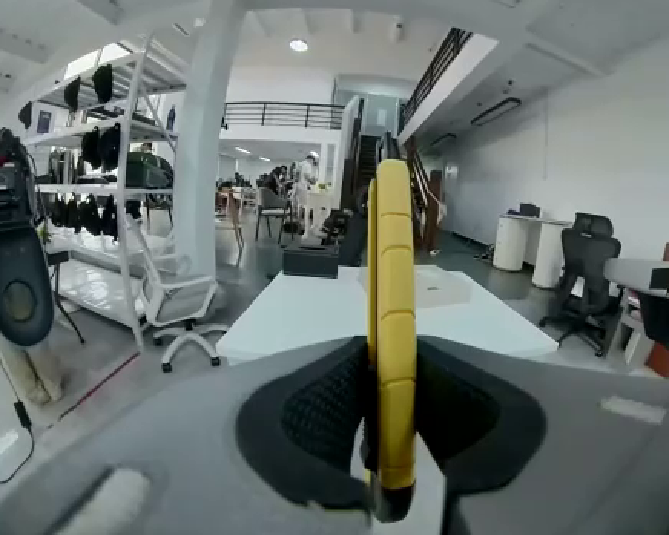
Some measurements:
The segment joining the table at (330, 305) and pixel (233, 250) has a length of 2.6 m.
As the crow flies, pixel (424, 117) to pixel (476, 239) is 2.7 m.
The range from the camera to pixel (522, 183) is 2.5 m.
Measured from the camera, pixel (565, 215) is 1.9 m away.
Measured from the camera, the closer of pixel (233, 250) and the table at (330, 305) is the table at (330, 305).
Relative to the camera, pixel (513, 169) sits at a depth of 2.7 m.
